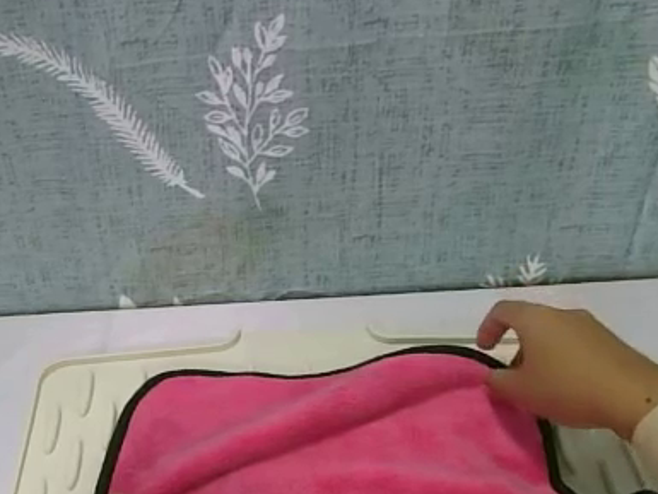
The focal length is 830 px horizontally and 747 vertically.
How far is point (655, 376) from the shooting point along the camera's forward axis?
0.456m

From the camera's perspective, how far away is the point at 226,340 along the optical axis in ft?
2.061

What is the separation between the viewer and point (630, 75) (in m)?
0.600

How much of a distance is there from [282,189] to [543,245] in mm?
211

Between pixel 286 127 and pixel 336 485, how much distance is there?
10.61 inches

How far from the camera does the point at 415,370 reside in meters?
0.574

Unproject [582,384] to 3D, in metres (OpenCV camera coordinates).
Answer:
(0.133, 0.081, 0.462)

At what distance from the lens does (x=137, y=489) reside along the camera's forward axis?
509mm

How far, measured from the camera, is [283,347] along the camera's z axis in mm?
627

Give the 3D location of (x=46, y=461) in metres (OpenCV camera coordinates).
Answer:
(-0.191, 0.162, 0.537)

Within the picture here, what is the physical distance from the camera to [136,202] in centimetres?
60.7

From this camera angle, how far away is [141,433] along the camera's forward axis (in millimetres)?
552

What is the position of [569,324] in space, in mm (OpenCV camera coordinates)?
(136, 50, 500)

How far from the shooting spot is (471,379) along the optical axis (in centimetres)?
57.9
